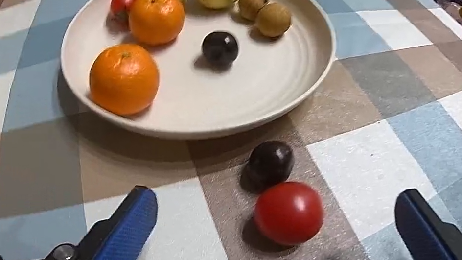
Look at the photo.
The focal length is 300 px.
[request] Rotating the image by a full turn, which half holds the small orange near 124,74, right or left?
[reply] left
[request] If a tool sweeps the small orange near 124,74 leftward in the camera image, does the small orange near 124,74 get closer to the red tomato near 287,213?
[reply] no
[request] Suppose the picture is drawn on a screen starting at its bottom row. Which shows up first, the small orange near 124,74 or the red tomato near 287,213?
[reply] the red tomato
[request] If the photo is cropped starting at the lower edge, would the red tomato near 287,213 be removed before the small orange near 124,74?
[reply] yes
